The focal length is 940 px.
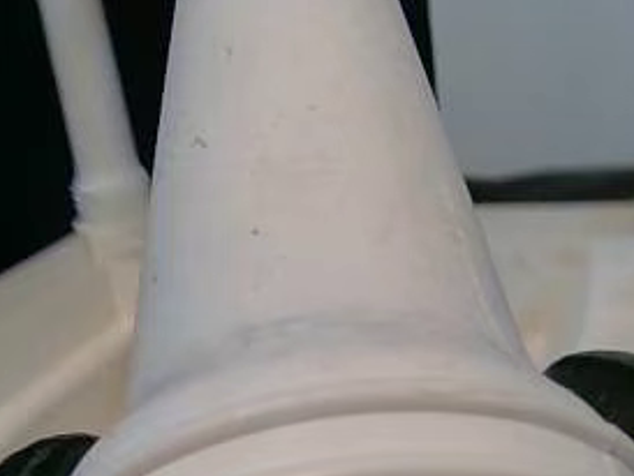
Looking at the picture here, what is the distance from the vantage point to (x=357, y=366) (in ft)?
0.202

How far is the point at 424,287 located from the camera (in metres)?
0.073

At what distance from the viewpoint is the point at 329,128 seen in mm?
84

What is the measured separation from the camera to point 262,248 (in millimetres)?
75

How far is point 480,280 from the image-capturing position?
0.079m

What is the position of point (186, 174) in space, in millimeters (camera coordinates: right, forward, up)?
(-12, 86, 6)

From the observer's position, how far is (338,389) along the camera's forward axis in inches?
2.35

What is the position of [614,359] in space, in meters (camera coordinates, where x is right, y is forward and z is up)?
(0.026, 0.083, -0.011)

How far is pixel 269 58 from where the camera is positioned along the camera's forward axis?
0.299ft

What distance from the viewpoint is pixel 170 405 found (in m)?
0.062

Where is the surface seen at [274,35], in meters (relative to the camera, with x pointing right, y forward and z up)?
(-0.004, 0.093, 0.020)

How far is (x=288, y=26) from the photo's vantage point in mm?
94
